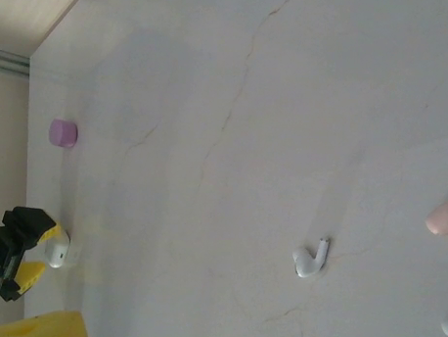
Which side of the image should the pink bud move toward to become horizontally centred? left
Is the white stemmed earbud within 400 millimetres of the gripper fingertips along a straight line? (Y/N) Y
